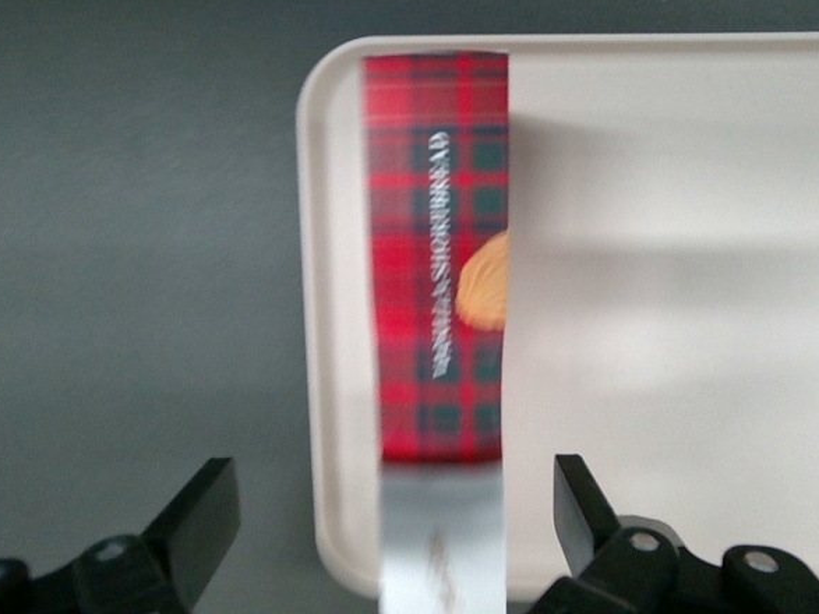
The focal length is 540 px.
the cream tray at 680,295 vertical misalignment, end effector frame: 32 millimetres up.
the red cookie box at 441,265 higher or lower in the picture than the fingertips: Higher.
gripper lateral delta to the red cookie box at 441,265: 15 millimetres to the right.
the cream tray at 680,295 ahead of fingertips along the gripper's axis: 102 millimetres.
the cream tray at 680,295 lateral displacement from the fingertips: 132 millimetres to the right.
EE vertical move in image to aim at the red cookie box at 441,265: Up.
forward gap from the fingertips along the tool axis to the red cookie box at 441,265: 7 millimetres.
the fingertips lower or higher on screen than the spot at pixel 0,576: Higher.
